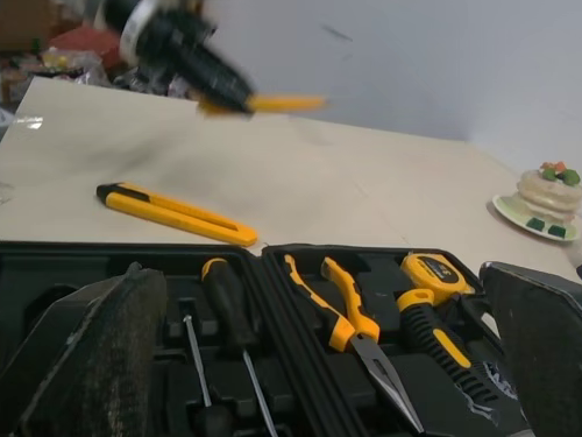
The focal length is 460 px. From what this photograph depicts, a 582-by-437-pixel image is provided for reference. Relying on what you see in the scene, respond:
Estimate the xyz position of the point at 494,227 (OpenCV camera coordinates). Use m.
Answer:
(0.258, 0.012, 0.579)

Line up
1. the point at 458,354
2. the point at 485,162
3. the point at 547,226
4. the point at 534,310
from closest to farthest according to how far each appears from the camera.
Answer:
the point at 534,310, the point at 458,354, the point at 547,226, the point at 485,162

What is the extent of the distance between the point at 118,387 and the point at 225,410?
0.523ft

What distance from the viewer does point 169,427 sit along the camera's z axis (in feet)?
0.68

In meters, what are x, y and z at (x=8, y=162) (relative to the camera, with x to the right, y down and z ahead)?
(-0.258, -0.051, 0.418)

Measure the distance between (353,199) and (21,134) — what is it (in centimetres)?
36.3

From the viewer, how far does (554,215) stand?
584mm

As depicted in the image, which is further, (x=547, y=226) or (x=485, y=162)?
(x=485, y=162)

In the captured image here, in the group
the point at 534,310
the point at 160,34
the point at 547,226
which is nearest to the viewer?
the point at 534,310

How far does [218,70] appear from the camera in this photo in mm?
367

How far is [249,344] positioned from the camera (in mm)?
261

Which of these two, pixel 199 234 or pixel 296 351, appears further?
pixel 199 234

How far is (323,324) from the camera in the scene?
28.8cm

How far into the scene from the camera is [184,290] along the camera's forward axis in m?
0.29

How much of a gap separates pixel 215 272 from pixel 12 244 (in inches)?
4.94

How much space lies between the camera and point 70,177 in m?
0.42

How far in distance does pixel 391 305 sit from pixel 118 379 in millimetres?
276

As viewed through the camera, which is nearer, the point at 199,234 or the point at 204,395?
the point at 204,395

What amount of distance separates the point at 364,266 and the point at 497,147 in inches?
24.30

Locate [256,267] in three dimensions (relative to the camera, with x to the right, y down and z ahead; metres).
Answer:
(-0.025, 0.035, 0.323)

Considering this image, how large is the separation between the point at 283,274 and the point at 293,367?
0.284 ft

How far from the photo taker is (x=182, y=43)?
35.5 centimetres

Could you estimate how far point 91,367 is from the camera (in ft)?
0.20
